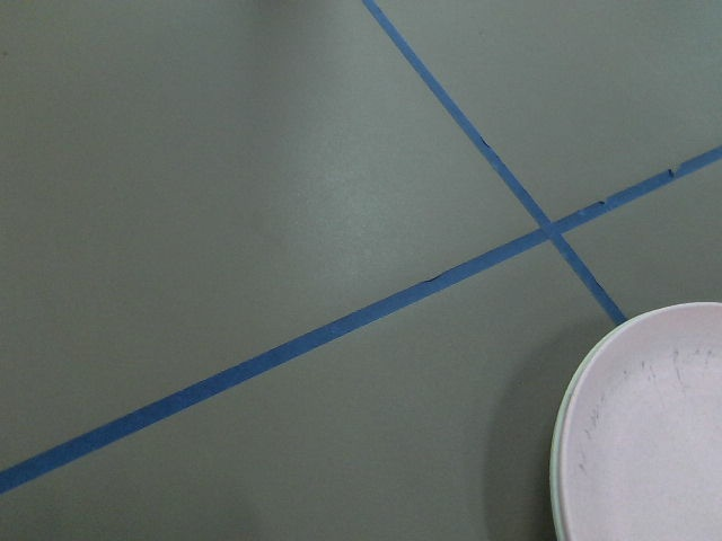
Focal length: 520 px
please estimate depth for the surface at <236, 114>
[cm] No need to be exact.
36

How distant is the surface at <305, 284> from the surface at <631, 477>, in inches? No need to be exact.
8

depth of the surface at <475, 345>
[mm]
308

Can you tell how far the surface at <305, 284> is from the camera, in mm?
312

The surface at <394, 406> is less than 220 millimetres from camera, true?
no

